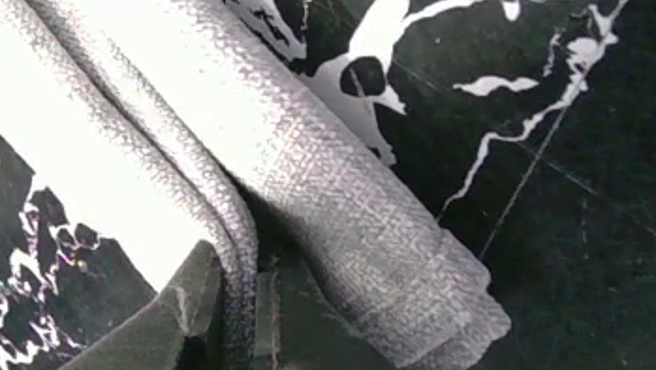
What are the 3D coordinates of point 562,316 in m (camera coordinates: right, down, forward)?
(0.034, 0.019, 0.122)

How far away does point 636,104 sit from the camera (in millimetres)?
98

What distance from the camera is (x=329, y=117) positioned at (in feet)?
0.408

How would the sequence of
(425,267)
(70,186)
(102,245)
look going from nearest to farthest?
(425,267) → (70,186) → (102,245)

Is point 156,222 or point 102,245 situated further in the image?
point 102,245

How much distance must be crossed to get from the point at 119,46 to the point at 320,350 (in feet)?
0.233

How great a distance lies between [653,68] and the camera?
9.4 cm

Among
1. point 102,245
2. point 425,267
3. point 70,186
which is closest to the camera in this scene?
point 425,267

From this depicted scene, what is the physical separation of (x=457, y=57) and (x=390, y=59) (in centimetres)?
1.2

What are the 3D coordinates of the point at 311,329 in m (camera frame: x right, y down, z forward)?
(-0.002, 0.017, 0.097)

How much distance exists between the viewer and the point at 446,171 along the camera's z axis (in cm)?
12.3

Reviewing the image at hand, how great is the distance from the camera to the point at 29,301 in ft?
0.918

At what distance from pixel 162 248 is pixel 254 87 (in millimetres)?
35

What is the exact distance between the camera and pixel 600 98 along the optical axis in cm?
10.1

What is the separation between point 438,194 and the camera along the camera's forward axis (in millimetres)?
126

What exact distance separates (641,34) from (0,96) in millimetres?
110

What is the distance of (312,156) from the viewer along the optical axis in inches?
4.82

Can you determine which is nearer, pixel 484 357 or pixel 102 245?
pixel 484 357

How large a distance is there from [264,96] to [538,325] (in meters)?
0.054

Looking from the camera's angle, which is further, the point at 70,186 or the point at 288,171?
the point at 70,186

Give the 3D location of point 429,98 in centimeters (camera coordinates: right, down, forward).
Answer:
(1.4, -1.3, 11.8)

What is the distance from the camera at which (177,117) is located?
13.9cm
